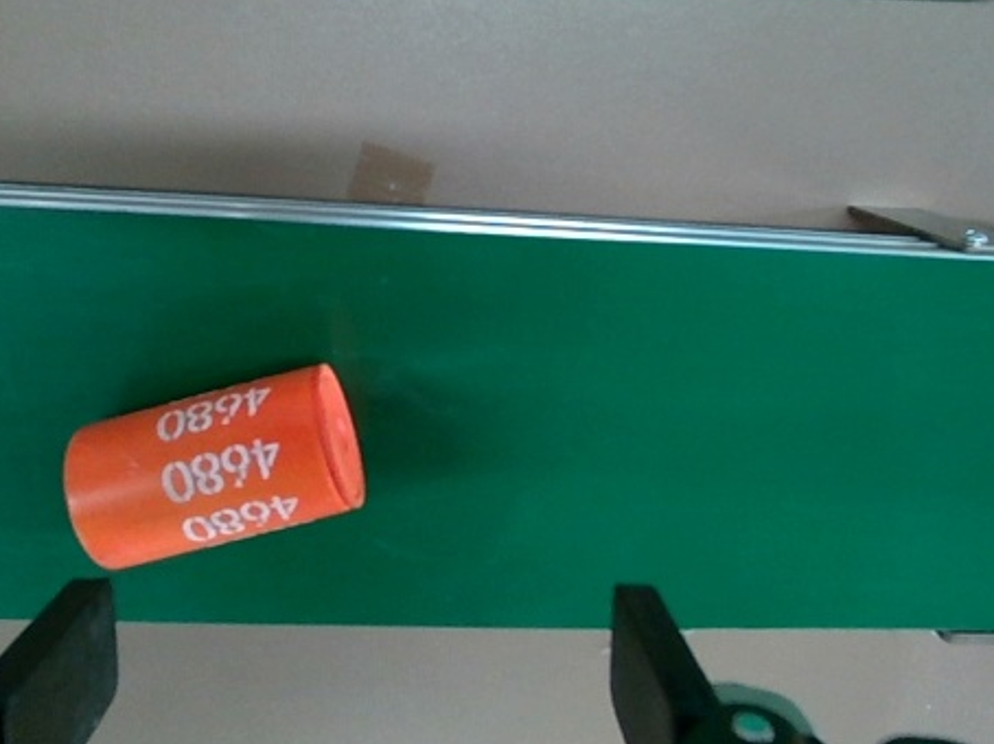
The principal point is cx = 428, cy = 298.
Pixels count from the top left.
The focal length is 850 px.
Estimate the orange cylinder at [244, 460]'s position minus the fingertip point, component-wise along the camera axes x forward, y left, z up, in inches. (3.1, 1.7, 0.5)
